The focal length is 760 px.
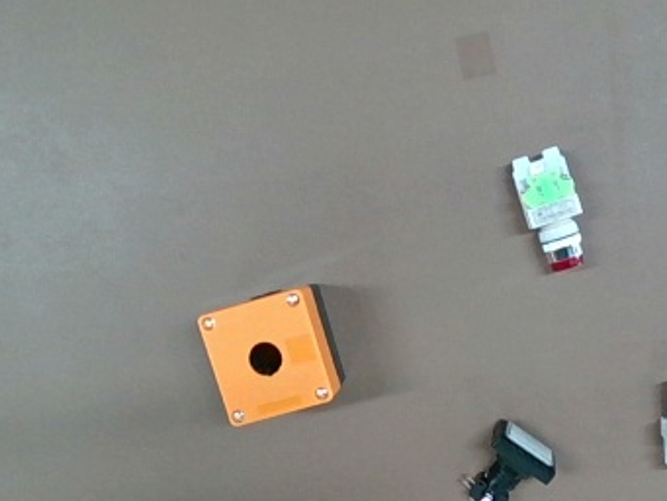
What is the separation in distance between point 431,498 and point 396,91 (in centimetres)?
29.8

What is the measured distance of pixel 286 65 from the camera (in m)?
0.558

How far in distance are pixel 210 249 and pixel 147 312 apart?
0.066m

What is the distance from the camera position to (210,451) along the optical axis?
575 mm

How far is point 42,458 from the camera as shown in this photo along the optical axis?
594 millimetres

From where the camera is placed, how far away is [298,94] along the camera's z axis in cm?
55.8

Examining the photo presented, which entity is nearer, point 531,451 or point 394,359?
point 531,451

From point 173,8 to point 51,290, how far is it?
219mm

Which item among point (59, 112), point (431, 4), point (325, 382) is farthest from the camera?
point (59, 112)

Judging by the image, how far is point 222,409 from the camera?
0.573 m

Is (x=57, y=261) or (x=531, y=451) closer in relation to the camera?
(x=531, y=451)

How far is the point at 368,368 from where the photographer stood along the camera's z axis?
0.556m

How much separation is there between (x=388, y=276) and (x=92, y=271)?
214 millimetres

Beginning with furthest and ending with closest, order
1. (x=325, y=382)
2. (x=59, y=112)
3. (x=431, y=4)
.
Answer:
(x=59, y=112) → (x=431, y=4) → (x=325, y=382)

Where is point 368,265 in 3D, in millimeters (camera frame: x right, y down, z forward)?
(26, 11, 554)

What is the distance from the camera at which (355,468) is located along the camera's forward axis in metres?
0.559

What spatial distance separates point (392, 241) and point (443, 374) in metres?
0.104

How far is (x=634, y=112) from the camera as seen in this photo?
1.714 feet

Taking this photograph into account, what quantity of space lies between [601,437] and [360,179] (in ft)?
0.850

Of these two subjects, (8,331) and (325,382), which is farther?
(8,331)

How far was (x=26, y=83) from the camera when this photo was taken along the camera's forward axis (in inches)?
23.09

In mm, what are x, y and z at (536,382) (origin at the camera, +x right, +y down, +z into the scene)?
(149, 97, 537)

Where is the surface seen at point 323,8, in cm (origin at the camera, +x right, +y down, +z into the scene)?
(-0.5, -16.6, 55.3)
